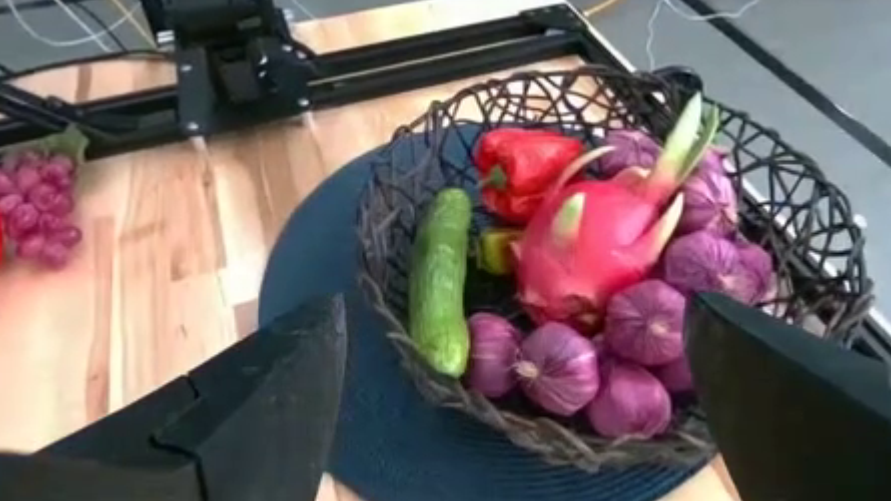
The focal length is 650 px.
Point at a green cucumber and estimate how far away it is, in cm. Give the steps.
Location: (441, 273)
Edges: (409, 283), (465, 284)
Size in pixels = √((465 − 409)² + (284 − 283)²) = 56 px
Actual size ≈ 3.4 cm
Depth = focal length × actual size / size in pixels = 650 × 3.4 / 56 = 39.5 cm
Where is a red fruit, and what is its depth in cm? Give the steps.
Location: (521, 167)
Edges: (485, 203), (543, 131)
Size in pixels = √((543 − 485)² + (203 − 131)²) = 92 px
Actual size ≈ 6.8 cm
Depth = focal length × actual size / size in pixels = 650 × 6.8 / 92 = 48.0 cm
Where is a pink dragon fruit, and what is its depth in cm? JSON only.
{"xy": [595, 241], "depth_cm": 38.7}
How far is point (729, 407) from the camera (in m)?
0.091
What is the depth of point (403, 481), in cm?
38.5
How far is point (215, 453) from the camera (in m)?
0.061
